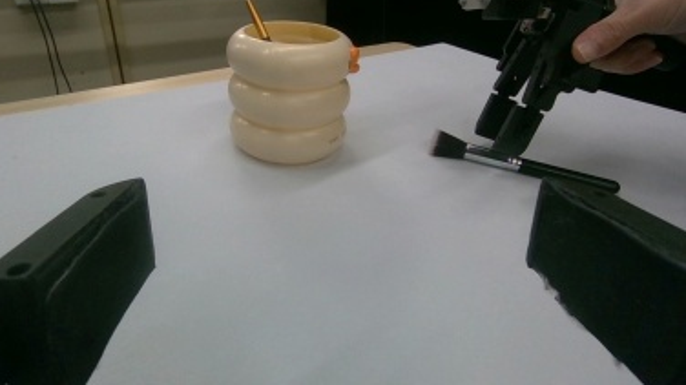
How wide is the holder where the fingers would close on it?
3.8in
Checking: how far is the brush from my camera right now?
13.2in
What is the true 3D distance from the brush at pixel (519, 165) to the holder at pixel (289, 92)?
8.1in
